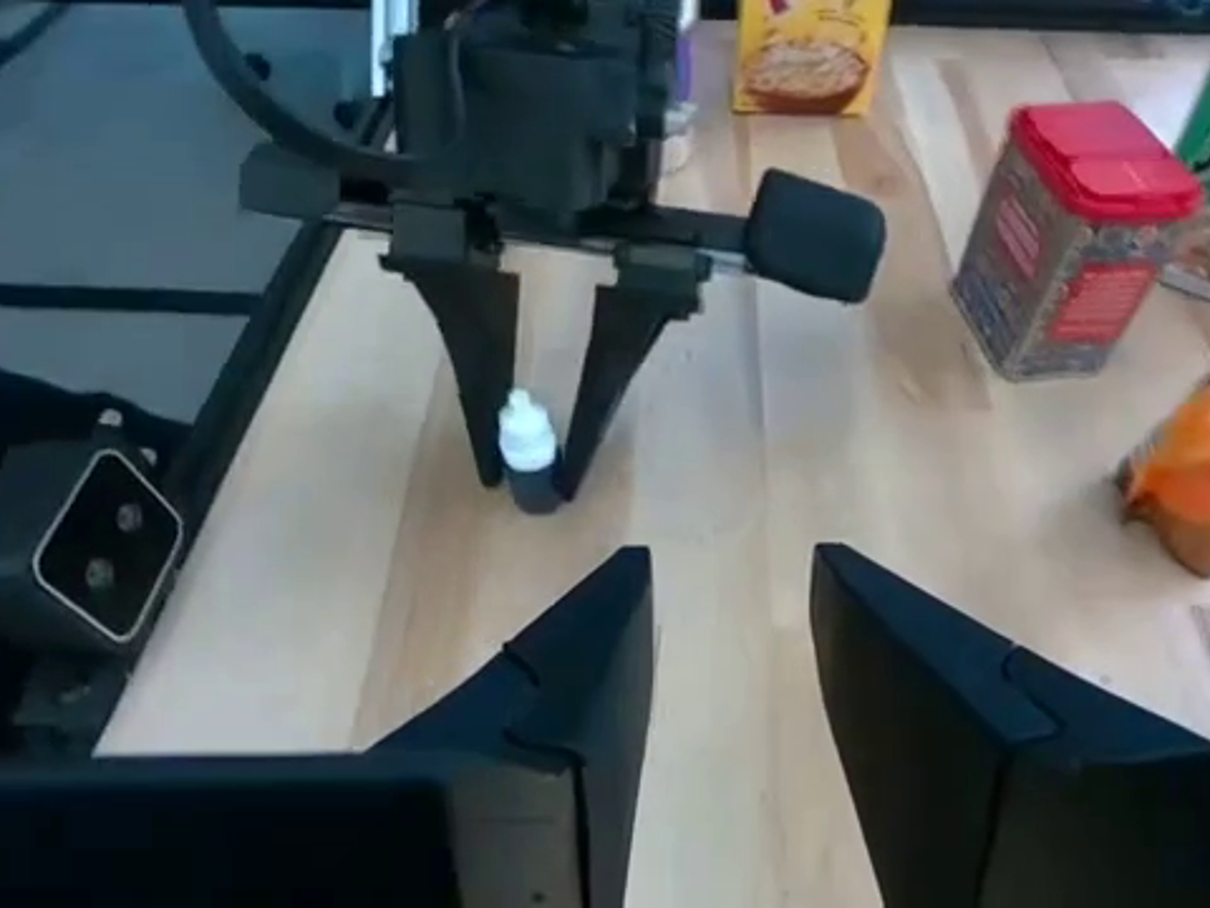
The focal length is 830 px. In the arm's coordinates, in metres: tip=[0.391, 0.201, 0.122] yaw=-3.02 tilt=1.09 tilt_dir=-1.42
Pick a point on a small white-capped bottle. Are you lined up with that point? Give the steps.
Small white-capped bottle: at (528, 440)
Going straight down, the gripper lands at: (742, 866)
Offset right in the image ≈ -0.059 m
Offset up in the image ≈ 0.107 m
Image right, in the arm's axes = (cos(yaw), sin(yaw)) = (cos(-3.02), sin(-3.02)) = (-0.993, -0.121)
Image up, in the arm's axes = (-sin(yaw), cos(yaw)) = (0.121, -0.993)
Move = offset right × image right + offset up × image up = -0.059 × (-0.993, -0.121) + 0.107 × (0.121, -0.993) = (0.072, -0.099) m
Target = tip + move = (0.391, 0.201) + (0.072, -0.099) = (0.463, 0.102) m
Distance to move = √(0.072² + (-0.099)²) = 0.122 m
Lined up (within 0.02 m)? 0.122 ≥ 0.02, so no
